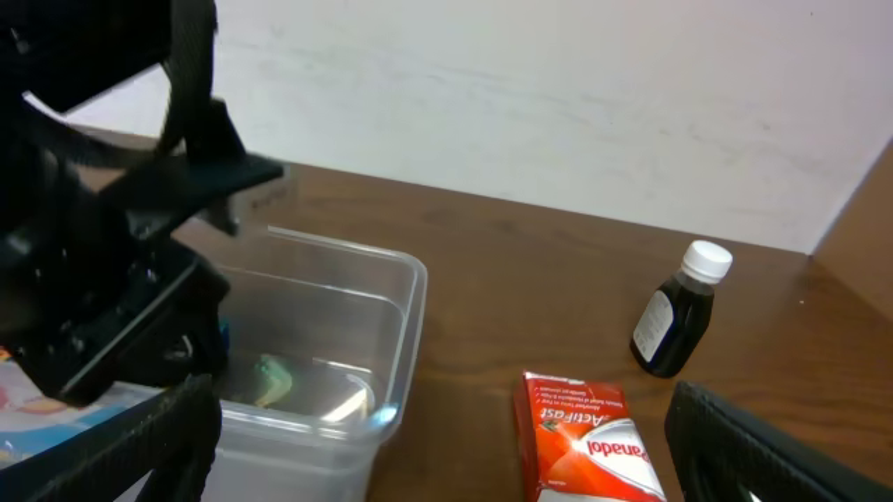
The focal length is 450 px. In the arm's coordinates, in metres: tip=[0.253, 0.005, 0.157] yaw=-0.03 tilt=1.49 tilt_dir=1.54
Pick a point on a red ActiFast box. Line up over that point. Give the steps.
Red ActiFast box: at (583, 458)
Spot straight below the gripper: below the picture
Error right in the picture ~ 0.094 m
Error up in the picture ~ 0.095 m
Picture right, in the arm's axes = (cos(yaw), sin(yaw)) = (cos(-0.03), sin(-0.03)) = (1.000, -0.030)
Picture up, in the arm's axes = (-sin(yaw), cos(yaw)) = (0.030, 1.000)
Move = error right * picture right + error up * picture up = 0.094 * (1.000, -0.030) + 0.095 * (0.030, 1.000) = (0.097, 0.092) m
Target = tip + move = (0.253, 0.005) + (0.097, 0.092) = (0.350, 0.097) m
Distance to move = sqrt(0.097**2 + 0.092**2) = 0.134 m
Lined up before the move (within 0.02 m)? 0.134 >= 0.02, so no
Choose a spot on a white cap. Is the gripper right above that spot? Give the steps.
White cap: at (708, 258)
Spot straight below the gripper: below the picture
Error right in the picture ~ 0.200 m
Error up in the picture ~ 0.218 m
Picture right, in the arm's axes = (cos(yaw), sin(yaw)) = (cos(-0.03), sin(-0.03)) = (1.000, -0.030)
Picture up, in the arm's axes = (-sin(yaw), cos(yaw)) = (0.030, 1.000)
Move = error right * picture right + error up * picture up = 0.200 * (1.000, -0.030) + 0.218 * (0.030, 1.000) = (0.207, 0.212) m
Target = tip + move = (0.253, 0.005) + (0.207, 0.212) = (0.460, 0.217) m
Distance to move = sqrt(0.207**2 + 0.212**2) = 0.296 m
Lined up (within 0.02 m)? 0.296 >= 0.02, so no
